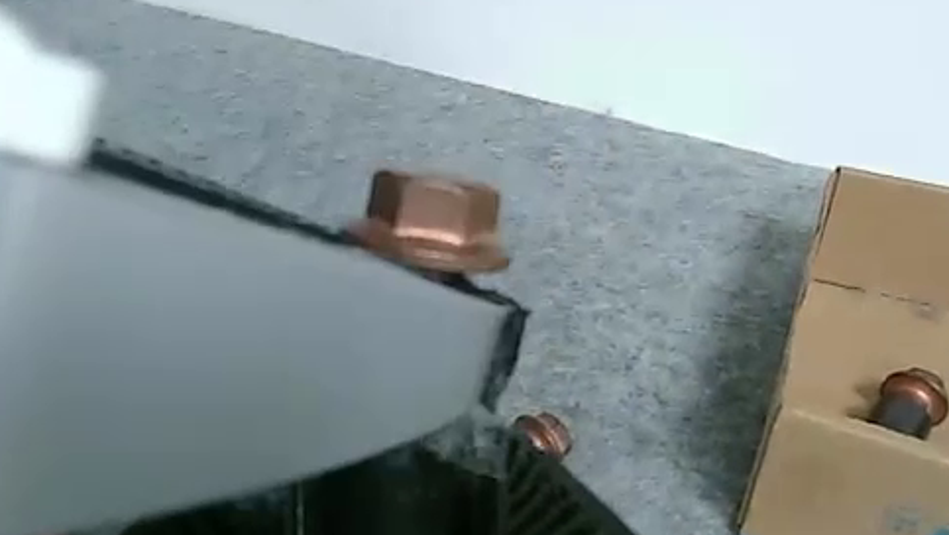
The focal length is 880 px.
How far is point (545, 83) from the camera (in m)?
0.50
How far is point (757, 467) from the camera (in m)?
0.24
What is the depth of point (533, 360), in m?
0.32
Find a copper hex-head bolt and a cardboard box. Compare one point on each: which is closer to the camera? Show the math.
Copper hex-head bolt: at (435, 223), depth ≈ 10.0 cm
Cardboard box: at (922, 272), depth ≈ 34.0 cm
Comparison: 10.0 < 34.0
Closer to the camera: copper hex-head bolt
